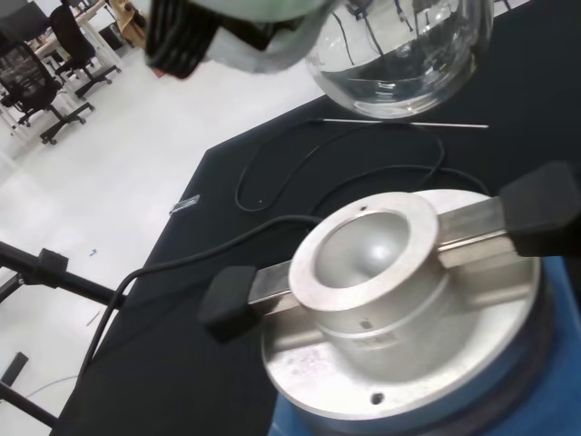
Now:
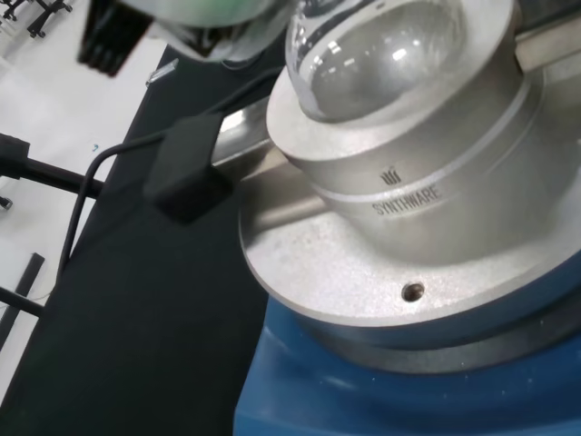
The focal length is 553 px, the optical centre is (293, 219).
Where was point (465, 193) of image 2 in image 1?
[411, 338]
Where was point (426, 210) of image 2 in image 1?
[387, 346]
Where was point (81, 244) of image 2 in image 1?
[103, 349]
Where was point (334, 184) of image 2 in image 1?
[330, 325]
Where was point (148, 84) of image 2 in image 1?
[171, 213]
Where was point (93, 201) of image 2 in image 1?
[117, 311]
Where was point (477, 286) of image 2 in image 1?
[414, 396]
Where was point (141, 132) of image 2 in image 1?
[163, 254]
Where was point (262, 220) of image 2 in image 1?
[279, 343]
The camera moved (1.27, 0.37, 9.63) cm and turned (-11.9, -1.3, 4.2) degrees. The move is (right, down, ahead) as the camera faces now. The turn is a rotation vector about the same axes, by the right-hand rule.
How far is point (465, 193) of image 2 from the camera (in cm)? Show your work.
Same point in image 1: (411, 338)
Lens distortion: small
Corrected for the turn = (411, 338) rotated by (11.9, 1.3, -4.2) degrees = (426, 213)
Disparity in x = 426 − 465 = -39 px
Pixels from centre = 426 − 293 = 133 px
Depth = (focal length × move right − pixels from centre × move ahead) ÷ disparity = (553 × 1.27 − 133 × 9.63) ÷ (-39) = (702.31 − 1280.79) ÷ (-39) = -578.48 ÷ (-39) = 14.8 cm
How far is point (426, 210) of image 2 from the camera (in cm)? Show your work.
Same point in image 1: (387, 346)
Lens distortion: small
Corrected for the turn = (387, 346) rotated by (11.9, 1.3, -4.2) degrees = (402, 222)
Disparity in x = 402 − 426 = -24 px
Pixels from centre = 402 − 293 = 109 px
Depth = (focal length × move right − pixels from centre × move ahead) ÷ disparity = (553 × 1.27 − 109 × 9.63) ÷ (-24) = (702.31 − 1049.67) ÷ (-24) = -347.36 ÷ (-24) = 14.5 cm
